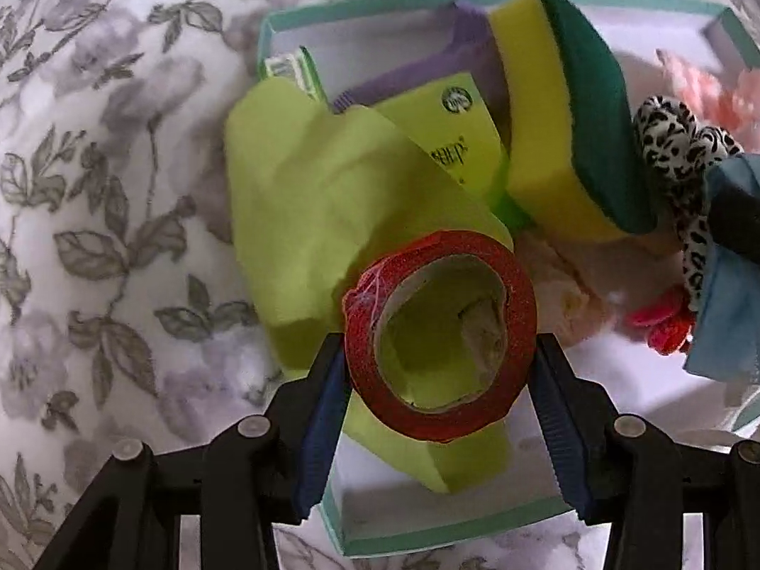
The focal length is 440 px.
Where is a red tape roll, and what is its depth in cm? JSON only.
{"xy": [365, 304], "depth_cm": 11.3}
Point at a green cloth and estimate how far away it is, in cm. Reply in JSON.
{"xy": [325, 192], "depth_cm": 11.7}
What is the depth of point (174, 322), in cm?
16.6
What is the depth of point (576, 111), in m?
0.134
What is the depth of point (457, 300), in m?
0.134
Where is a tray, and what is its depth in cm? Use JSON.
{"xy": [376, 512], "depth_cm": 15.0}
